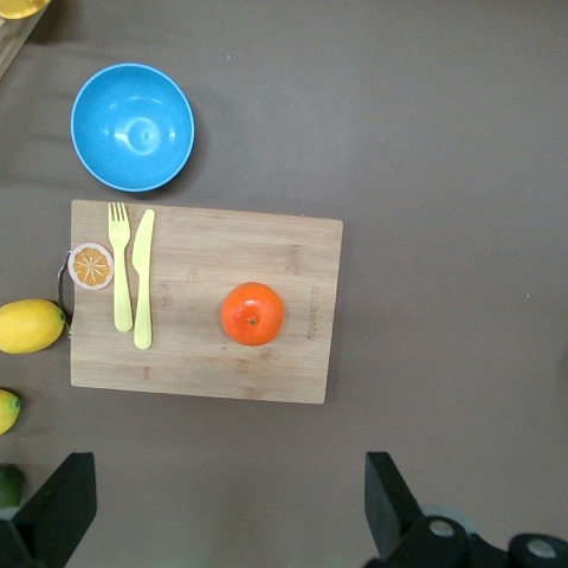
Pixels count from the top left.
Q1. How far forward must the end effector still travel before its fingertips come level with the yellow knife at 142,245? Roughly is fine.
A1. Approx. 40 cm.

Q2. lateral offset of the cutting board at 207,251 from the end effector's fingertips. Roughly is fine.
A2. Something like 6 cm left.

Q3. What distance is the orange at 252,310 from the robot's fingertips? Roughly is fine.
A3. The fingertips are 36 cm from the orange at 252,310.

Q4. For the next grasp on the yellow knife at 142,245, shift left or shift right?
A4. Should be left.

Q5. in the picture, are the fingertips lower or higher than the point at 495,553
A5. In the picture, the fingertips appear higher than the point at 495,553.

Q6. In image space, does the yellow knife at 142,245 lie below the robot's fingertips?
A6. No.

